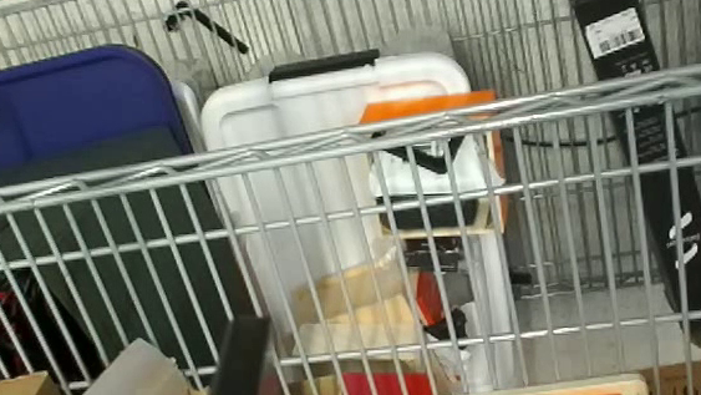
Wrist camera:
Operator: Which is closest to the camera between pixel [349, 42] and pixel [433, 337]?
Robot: Pixel [433, 337] is nearer the lens.
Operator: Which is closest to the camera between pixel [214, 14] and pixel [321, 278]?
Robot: Pixel [321, 278] is nearer the lens.
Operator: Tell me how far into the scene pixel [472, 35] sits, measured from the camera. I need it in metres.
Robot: Its depth is about 1.18 meters.
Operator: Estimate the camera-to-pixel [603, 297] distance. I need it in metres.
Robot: Roughly 1.25 meters from the viewpoint.
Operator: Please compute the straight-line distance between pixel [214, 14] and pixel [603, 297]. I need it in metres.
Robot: Somewhere around 0.66 meters.
